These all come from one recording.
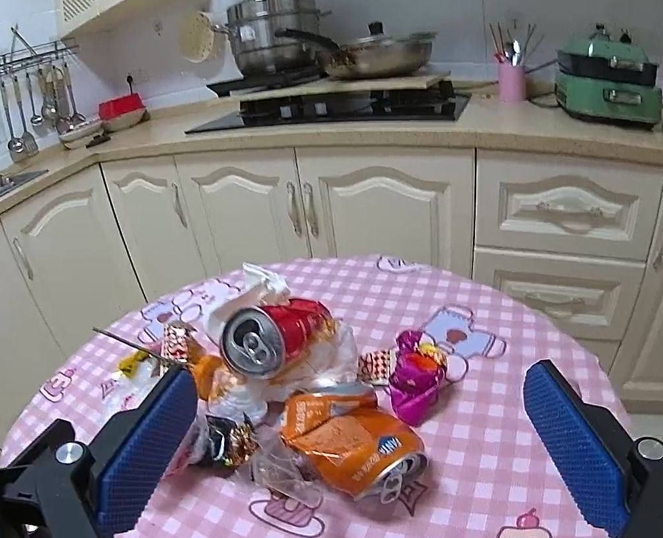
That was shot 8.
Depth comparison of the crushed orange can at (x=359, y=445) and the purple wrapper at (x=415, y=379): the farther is the purple wrapper.
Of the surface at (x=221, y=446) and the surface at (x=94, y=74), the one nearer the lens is the surface at (x=221, y=446).
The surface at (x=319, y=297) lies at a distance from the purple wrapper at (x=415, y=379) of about 18.6 cm.
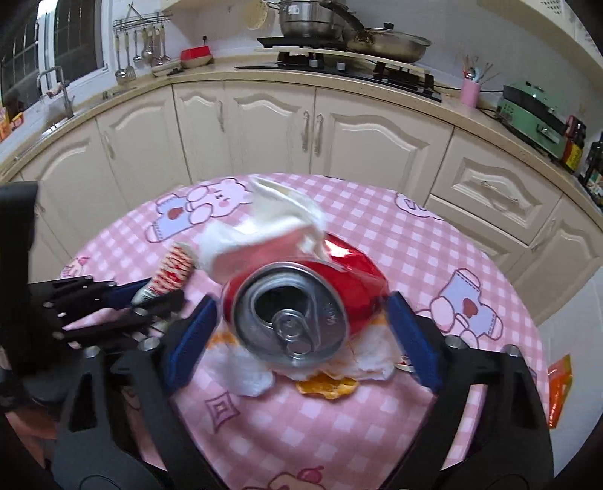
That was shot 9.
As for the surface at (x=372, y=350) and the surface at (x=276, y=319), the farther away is the surface at (x=372, y=350).
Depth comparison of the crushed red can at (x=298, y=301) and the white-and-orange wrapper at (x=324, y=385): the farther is the white-and-orange wrapper.
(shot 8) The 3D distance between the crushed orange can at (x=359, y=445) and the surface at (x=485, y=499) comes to 9.7 cm.
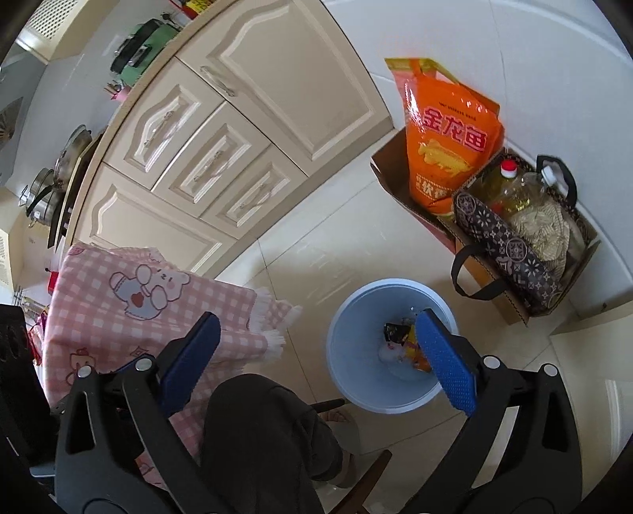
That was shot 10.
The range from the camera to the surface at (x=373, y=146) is 92.1 cm.
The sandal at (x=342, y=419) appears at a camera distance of 57.4 cm.
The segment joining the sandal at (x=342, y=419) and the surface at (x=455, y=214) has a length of 62.2 cm.
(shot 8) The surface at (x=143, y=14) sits 145.1 cm from the camera.
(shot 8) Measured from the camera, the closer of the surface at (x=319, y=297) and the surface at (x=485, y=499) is the surface at (x=485, y=499).
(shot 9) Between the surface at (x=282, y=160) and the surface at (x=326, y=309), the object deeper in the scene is the surface at (x=282, y=160).
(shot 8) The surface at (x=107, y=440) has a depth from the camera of 7.7 cm.
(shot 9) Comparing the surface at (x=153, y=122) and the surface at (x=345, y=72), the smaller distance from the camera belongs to the surface at (x=345, y=72).
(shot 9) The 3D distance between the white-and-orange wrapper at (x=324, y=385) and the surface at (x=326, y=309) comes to 7.2 cm.
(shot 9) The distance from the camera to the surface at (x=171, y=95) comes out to 88.9 cm.
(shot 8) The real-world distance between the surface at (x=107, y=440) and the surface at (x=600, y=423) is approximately 11.3 cm.
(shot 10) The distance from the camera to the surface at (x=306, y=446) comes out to 23.8 cm.
